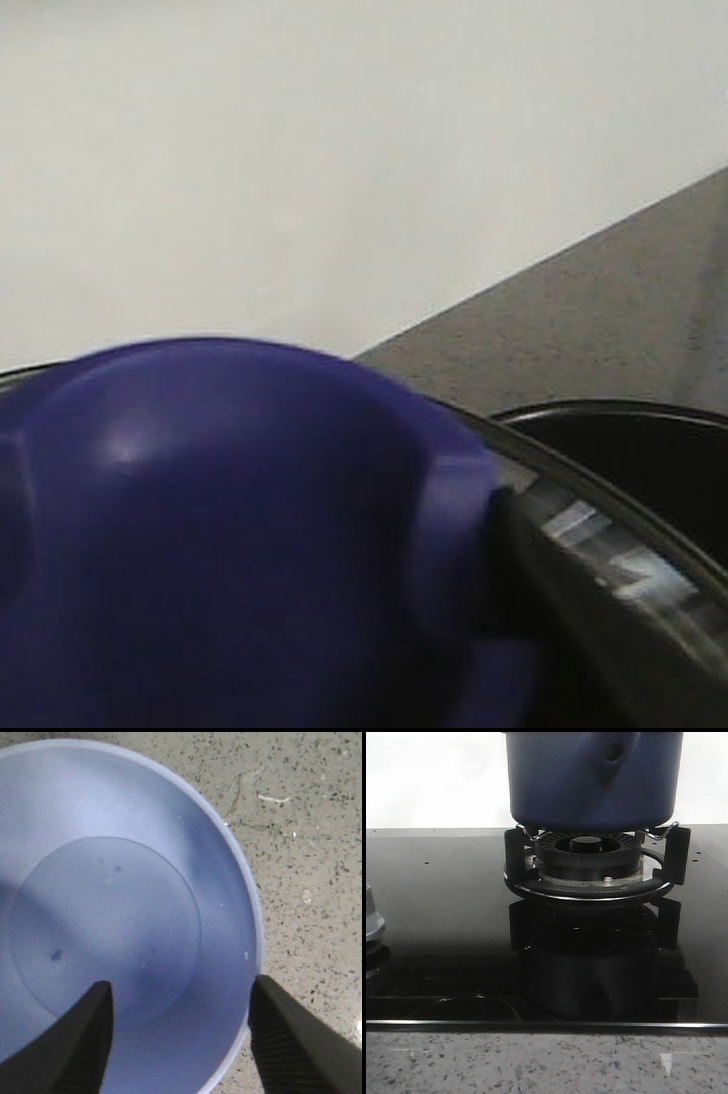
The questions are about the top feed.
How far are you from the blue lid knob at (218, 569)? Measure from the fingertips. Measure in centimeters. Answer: 0.8
